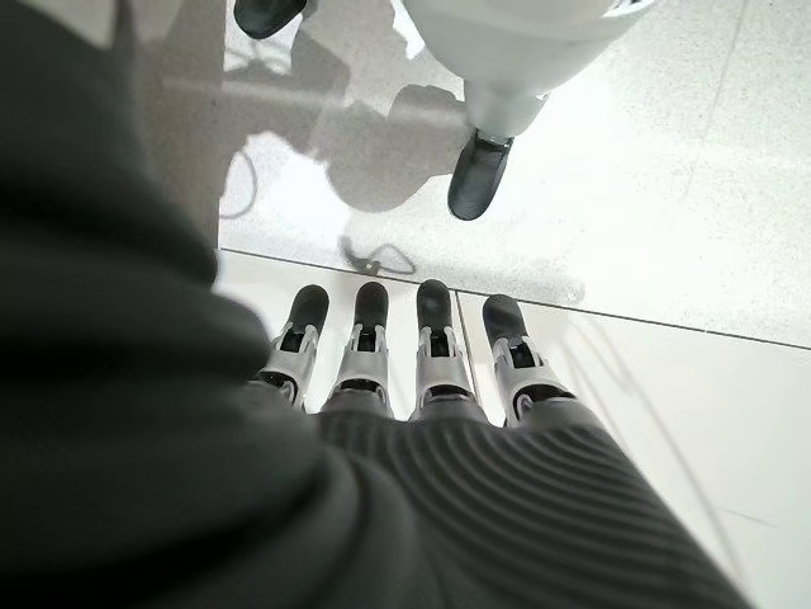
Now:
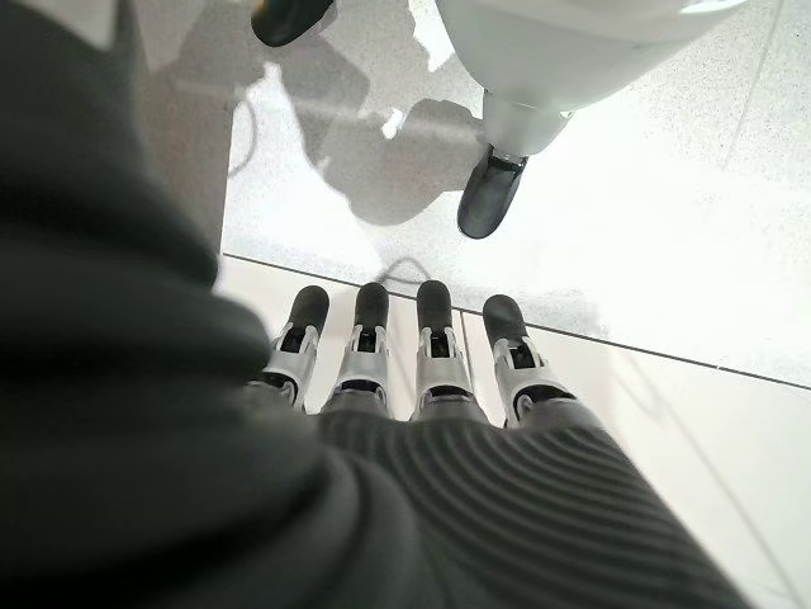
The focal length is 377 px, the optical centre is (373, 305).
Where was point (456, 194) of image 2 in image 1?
[446, 178]
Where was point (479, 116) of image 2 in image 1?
[463, 99]
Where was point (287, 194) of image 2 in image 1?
[279, 186]
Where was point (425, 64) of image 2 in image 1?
[405, 51]
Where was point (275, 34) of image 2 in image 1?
[258, 26]
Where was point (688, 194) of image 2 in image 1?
[670, 166]
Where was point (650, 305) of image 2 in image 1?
[637, 275]
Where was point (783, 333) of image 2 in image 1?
[765, 295]
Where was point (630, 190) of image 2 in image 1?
[613, 165]
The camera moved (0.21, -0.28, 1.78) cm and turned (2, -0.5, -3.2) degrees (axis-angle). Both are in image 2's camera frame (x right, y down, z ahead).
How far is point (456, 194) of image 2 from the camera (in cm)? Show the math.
Match in image 1: (446, 178)
Lens distortion: small
With the camera's turn undone = (446, 178) rotated by (-2, 0.5, 3.2) degrees = (455, 197)
Disparity in y = 197 − 194 = 3 px, too small to triangulate
Estimated depth ≈ 52.6 cm
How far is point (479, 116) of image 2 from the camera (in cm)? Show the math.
Match in image 1: (463, 99)
Lens distortion: small
With the camera's turn undone = (463, 99) rotated by (-2, 0.5, 3.2) degrees = (476, 121)
Disparity in y = 121 − 116 = 5 px, too small to triangulate
Estimated depth ≈ 49.6 cm
